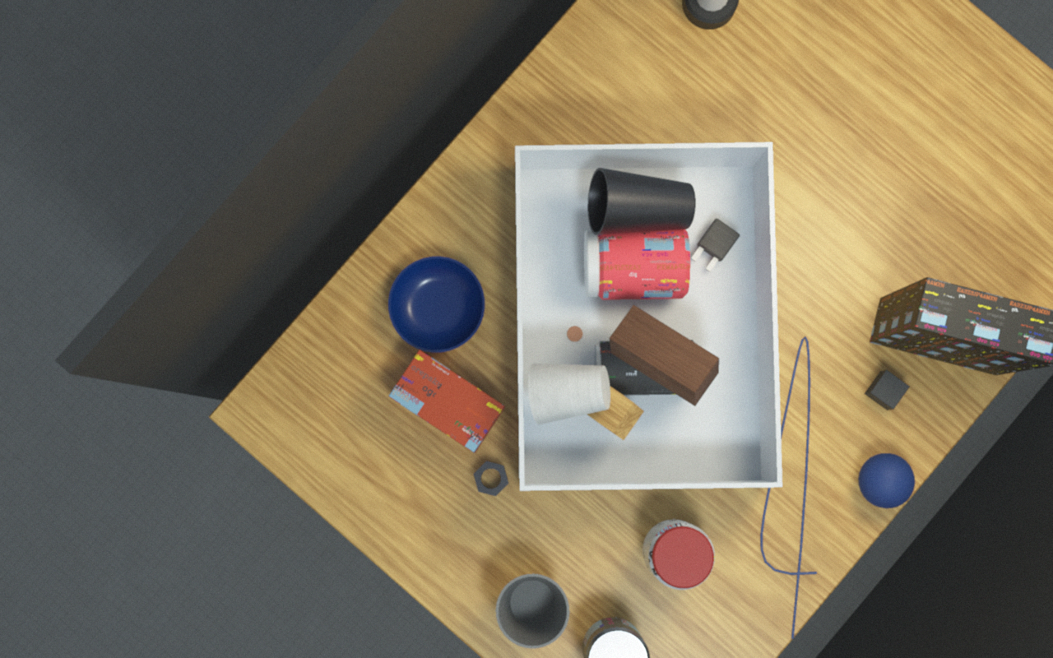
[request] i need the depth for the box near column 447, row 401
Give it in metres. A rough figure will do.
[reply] 1.7m.
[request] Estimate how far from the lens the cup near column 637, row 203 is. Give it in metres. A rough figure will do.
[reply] 1.7m.
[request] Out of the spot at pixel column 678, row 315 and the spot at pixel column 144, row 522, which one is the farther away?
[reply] The spot at pixel column 144, row 522.
